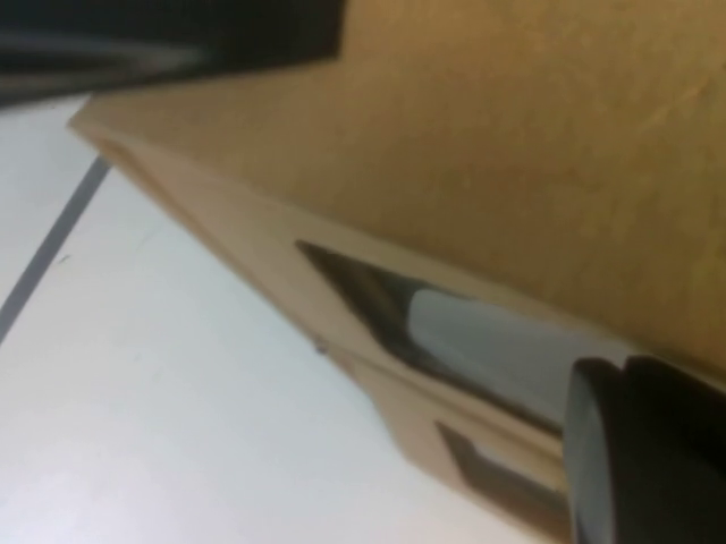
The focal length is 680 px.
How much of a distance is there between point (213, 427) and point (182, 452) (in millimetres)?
27

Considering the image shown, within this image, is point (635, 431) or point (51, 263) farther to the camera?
point (51, 263)

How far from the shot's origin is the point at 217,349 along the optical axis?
0.505 meters

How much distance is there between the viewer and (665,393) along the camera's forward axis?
0.093 m

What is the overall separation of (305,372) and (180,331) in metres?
0.121

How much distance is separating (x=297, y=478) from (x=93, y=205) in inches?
14.59

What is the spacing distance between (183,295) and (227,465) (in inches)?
6.13

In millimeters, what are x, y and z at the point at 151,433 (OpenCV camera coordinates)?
(-144, 110, 491)

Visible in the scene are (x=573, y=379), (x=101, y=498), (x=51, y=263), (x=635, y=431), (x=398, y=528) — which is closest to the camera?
(x=635, y=431)

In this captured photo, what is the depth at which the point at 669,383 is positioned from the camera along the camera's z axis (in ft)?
0.318

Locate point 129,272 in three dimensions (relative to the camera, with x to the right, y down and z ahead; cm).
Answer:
(-19.1, -0.6, 58.8)

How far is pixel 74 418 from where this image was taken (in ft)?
1.725

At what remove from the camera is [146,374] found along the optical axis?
519mm

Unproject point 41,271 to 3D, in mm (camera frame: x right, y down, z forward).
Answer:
(-287, -8, 635)

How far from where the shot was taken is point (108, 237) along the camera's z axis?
2.051 feet

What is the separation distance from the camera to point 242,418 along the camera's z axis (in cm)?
46.6

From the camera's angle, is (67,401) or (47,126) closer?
(67,401)

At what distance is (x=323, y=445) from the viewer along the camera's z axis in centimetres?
43.2

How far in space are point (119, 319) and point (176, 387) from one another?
9.9cm

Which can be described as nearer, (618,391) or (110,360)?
(618,391)

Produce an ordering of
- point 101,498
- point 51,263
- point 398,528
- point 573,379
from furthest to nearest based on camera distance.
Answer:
point 51,263, point 101,498, point 398,528, point 573,379

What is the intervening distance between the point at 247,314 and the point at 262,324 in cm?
1.8

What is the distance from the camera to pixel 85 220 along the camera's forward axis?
0.650 m
